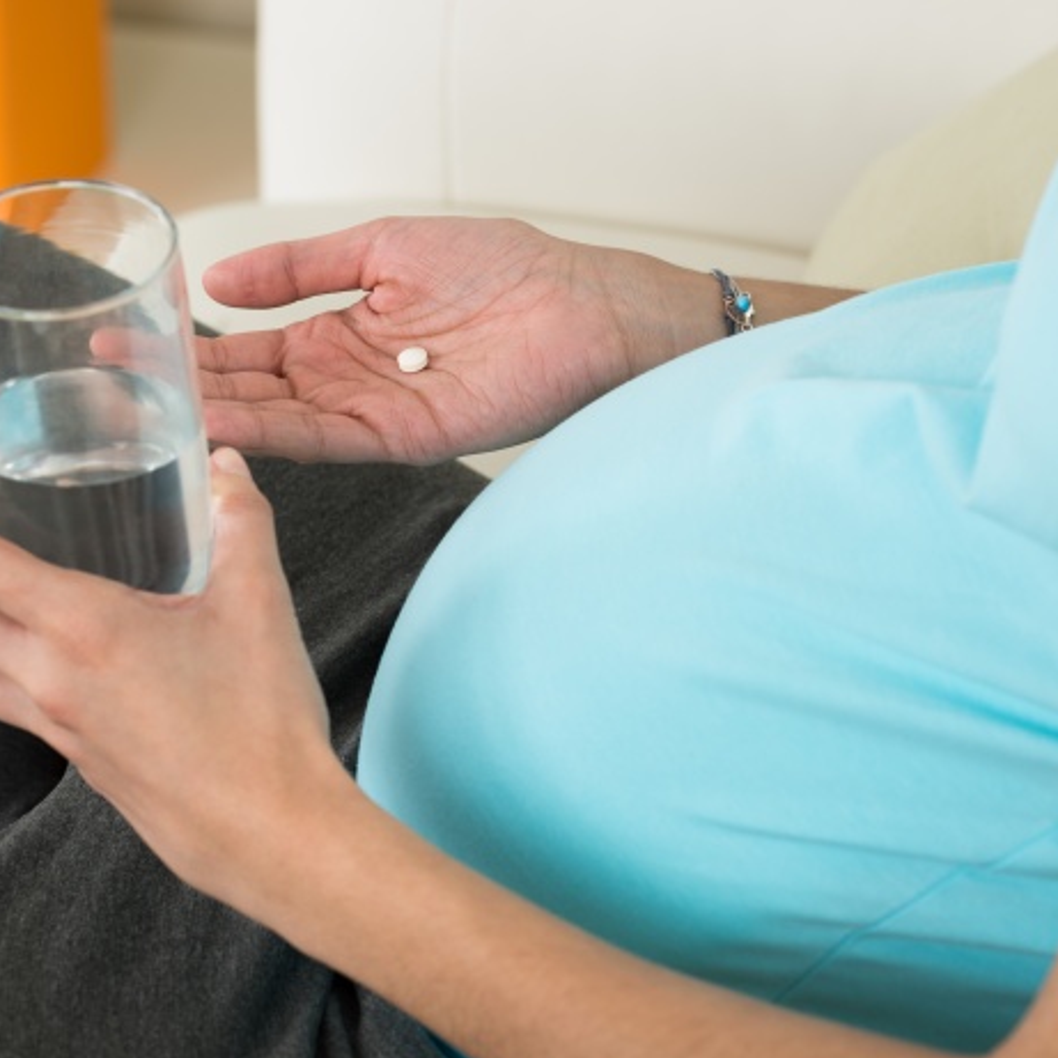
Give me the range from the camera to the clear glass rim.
0.79 metres
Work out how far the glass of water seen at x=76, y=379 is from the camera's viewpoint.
0.82 metres
